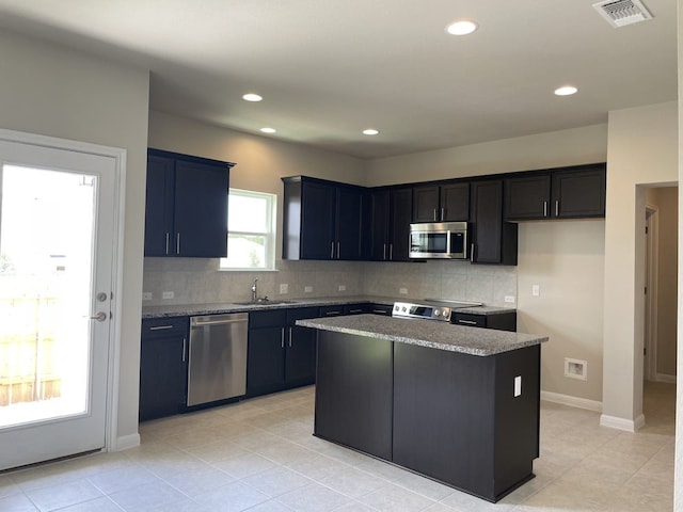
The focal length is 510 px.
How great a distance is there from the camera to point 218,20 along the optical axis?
10.0ft

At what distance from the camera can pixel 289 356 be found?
5449mm

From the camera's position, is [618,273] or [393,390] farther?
[618,273]

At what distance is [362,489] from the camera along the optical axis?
3172 millimetres

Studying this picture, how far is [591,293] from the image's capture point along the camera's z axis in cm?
518

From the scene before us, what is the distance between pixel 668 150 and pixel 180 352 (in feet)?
15.0

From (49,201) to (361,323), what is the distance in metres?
2.33

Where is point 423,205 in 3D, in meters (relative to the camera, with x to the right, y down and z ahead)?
(0.99, -0.62, 6.19)

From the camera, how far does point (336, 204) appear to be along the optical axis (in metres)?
6.36

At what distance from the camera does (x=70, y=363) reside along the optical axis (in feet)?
11.7

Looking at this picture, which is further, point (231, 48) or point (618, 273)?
point (618, 273)

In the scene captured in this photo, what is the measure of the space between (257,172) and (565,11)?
381 centimetres

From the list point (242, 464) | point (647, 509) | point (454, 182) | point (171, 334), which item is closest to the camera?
point (647, 509)

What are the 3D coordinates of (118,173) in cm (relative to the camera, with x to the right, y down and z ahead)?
(-163, -61, 372)

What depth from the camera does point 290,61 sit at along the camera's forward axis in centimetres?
366

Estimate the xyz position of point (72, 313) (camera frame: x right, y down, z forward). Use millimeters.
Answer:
(-1883, 399, 3557)

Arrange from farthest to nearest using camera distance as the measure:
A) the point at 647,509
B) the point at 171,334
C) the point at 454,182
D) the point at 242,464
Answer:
the point at 454,182
the point at 171,334
the point at 242,464
the point at 647,509

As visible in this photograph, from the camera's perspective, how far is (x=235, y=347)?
4.94 metres

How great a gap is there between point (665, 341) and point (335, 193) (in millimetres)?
4625

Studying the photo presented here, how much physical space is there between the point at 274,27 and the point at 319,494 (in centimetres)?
287

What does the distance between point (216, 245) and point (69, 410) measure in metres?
2.05

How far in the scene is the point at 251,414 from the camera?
15.3ft

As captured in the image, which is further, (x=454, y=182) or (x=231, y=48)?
(x=454, y=182)
